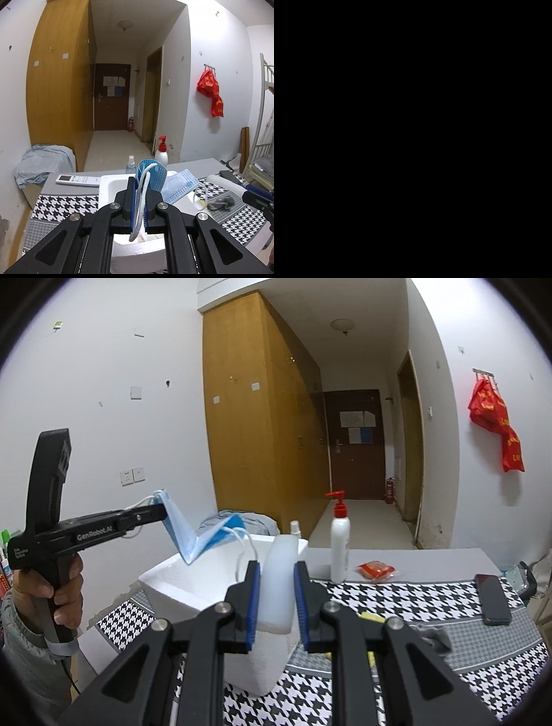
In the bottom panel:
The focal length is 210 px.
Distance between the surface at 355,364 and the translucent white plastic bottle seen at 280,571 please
~419.2 centimeters
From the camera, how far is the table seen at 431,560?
~43.6 centimeters
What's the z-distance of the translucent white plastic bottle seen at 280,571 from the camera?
~12.1 centimeters
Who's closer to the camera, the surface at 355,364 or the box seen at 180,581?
the box seen at 180,581
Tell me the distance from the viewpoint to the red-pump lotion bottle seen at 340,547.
~40.9 centimeters
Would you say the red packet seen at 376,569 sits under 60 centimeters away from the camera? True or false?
true
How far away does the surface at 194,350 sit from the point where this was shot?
~130.4 centimeters
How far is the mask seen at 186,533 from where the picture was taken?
~22.1 centimeters
